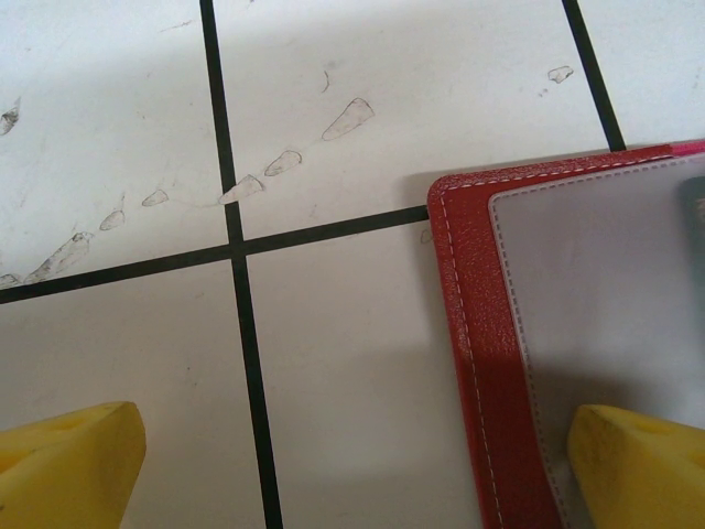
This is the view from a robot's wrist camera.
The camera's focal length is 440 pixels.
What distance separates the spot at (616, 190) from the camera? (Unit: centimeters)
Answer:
10.0 centimeters.
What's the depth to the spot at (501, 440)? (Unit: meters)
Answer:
0.094 meters.
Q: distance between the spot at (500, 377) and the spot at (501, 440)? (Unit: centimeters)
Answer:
1.3 centimeters.
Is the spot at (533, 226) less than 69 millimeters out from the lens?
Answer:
No.
